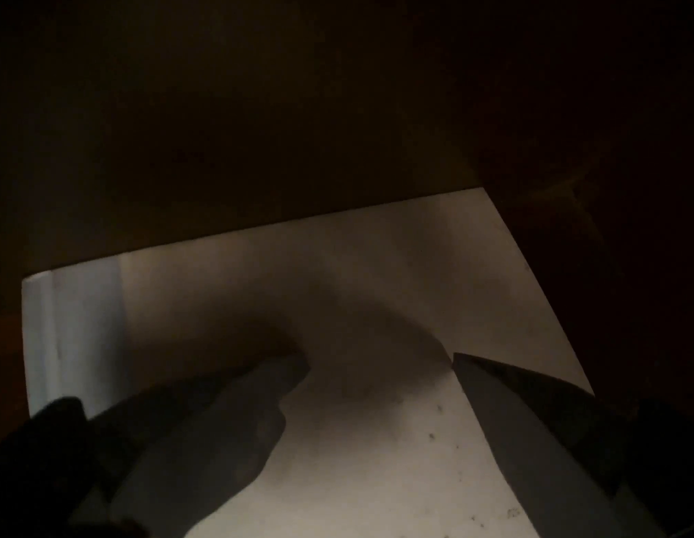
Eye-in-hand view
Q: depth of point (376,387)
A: Maybe 11.5 centimetres.
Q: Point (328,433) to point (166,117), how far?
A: Around 10.2 centimetres.
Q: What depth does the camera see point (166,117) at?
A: It's 7.5 centimetres away.
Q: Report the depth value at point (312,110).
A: It's about 8.9 centimetres away.
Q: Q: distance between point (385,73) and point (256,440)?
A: About 10.9 centimetres apart.
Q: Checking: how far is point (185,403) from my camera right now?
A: 7.5 centimetres.
